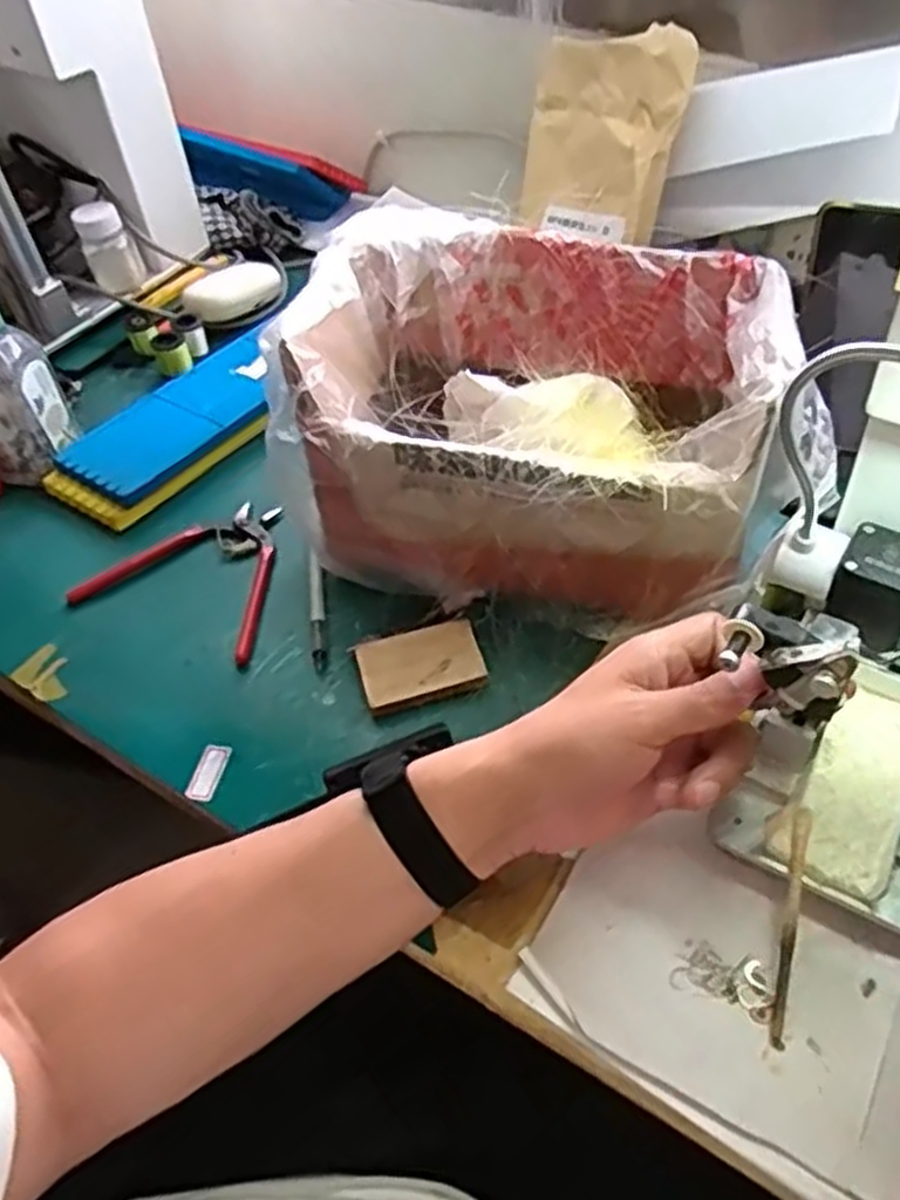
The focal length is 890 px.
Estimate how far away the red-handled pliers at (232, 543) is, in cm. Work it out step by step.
Edge pixels: (65, 592), (267, 591)
Physical span parallel to the image plane ~ 13.5 cm
Span in pixels = sqrt((267 - 65)**2 + (592 - 591)**2) = 202 px
Depth = focal length * physical span / span in pixels = 890 * 13.5 / 202 = 59.5 cm
